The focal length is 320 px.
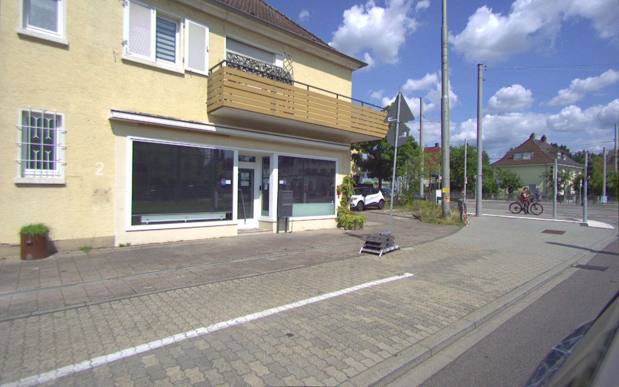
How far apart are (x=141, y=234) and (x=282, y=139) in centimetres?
486

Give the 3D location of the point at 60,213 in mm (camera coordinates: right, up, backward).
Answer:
(-5263, -489, -6873)

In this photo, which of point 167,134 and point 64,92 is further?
point 167,134

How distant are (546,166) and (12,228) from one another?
65.8 metres

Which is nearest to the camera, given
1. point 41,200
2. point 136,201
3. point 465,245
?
point 41,200

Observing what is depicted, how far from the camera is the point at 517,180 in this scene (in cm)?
5294

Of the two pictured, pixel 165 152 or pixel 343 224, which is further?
pixel 343 224

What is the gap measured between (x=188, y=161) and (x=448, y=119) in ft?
37.8

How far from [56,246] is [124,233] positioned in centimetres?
129

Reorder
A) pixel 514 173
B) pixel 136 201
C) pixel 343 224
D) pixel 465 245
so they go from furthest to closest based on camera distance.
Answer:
pixel 514 173 > pixel 343 224 > pixel 465 245 > pixel 136 201

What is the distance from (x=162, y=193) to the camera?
830 centimetres

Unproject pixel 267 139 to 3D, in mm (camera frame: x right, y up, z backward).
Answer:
(-1211, 1540, -10269)

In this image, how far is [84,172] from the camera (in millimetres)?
7147

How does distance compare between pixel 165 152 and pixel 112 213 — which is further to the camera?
pixel 165 152

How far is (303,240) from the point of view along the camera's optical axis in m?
8.91

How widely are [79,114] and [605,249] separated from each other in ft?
44.8

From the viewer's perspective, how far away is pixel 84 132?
7165 mm

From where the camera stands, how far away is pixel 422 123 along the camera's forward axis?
26.9m

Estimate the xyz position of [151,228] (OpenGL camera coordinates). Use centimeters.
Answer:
(-387, -94, -804)

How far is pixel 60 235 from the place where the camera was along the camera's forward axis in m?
6.88

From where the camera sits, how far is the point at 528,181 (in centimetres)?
5541

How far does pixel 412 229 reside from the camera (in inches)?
487

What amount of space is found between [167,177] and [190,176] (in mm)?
621
